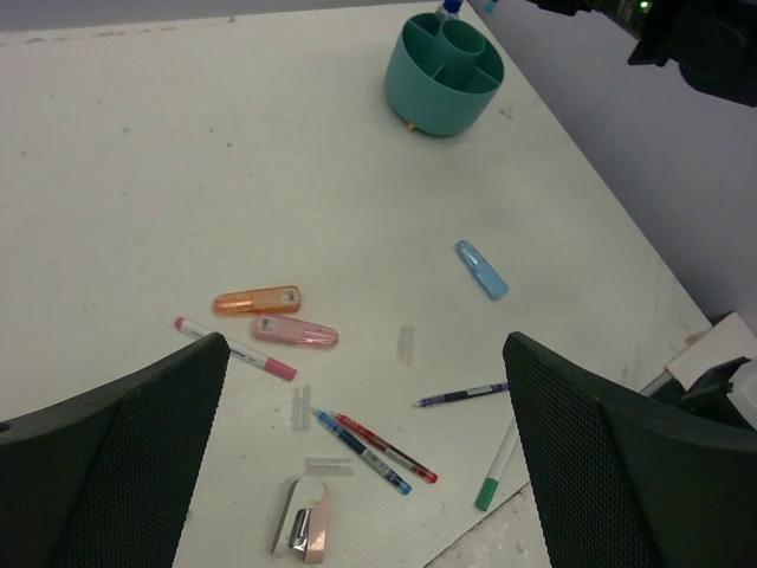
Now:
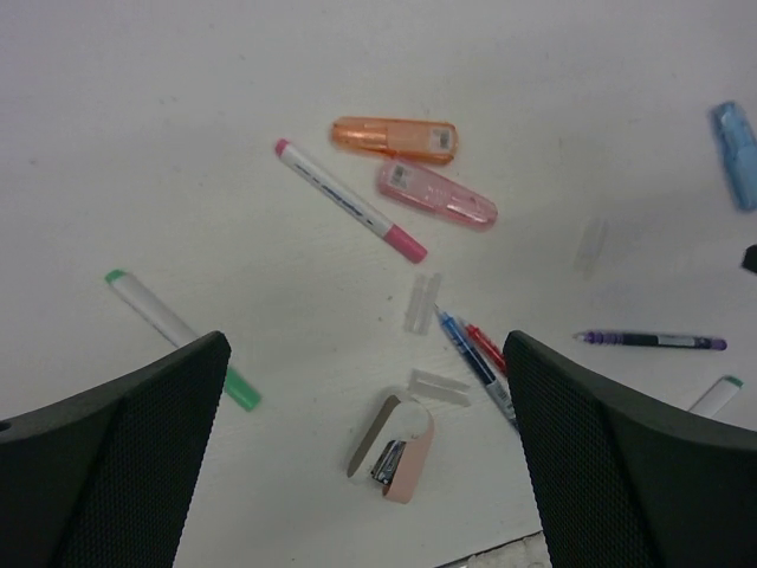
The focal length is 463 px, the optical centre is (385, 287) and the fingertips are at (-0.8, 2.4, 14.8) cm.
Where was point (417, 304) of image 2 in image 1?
[297, 409]
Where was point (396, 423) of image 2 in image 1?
[300, 494]
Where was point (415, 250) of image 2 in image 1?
[288, 371]
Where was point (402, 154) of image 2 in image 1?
[265, 310]
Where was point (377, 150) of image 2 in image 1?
[248, 311]
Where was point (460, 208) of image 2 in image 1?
[312, 338]
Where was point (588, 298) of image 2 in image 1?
[413, 378]
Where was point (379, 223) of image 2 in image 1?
[258, 358]
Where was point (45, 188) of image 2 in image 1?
out of view
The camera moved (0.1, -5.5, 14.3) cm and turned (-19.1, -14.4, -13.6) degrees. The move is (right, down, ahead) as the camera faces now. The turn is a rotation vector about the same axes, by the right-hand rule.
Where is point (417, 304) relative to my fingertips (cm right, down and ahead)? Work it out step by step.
Same point in image 1: (297, 409)
Lens distortion: small
Corrected for the turn = (297, 409) rotated by (19.1, 14.4, 13.6) degrees = (408, 242)
Shift in y = 242 - 304 = -62 px
Pixels from centre = 242 - 287 = -45 px
Depth = (focal length * move down - pixels from centre * move ahead) / shift = (463 * (-5.5) - (-45) * 14.3) / (-62) = (-2546.5 - (-643.5)) / (-62) = -1903 / (-62) = 30.7 cm
Right of the camera = (x - centre x) * depth / focal length = (417 - 385) * 30.7 / 463 = 2.1 cm
Down from the camera = (y - centre y) * depth / focal length = (304 - 287) * 30.7 / 463 = 1.1 cm
From the fingertips = (right, down, depth) - fingertips = (2.1, 1.1, 30.7) - (-0.8, 2.4, 14.8) = (2.9, -1.3, 15.9) cm
Between the fingers? no
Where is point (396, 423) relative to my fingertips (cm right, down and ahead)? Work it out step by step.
Same point in image 1: (300, 494)
Lens distortion: small
Corrected for the turn = (300, 494) rotated by (19.1, 14.4, 13.6) degrees = (395, 316)
Shift in y = 316 - 423 = -107 px
Pixels from centre = 316 - 287 = 29 px
Depth = (focal length * move down - pixels from centre * move ahead) / shift = (463 * (-5.5) - 29 * 14.3) / (-107) = (-2546.5 - 414.7) / (-107) = -2961.2 / (-107) = 27.7 cm
Right of the camera = (x - centre x) * depth / focal length = (396 - 385) * 27.7 / 463 = 0.7 cm
Down from the camera = (y - centre y) * depth / focal length = (423 - 287) * 27.7 / 463 = 8.1 cm
From the fingertips = (right, down, depth) - fingertips = (0.7, 8.1, 27.7) - (-0.8, 2.4, 14.8) = (1.5, 5.7, 12.9) cm
Between the fingers? no
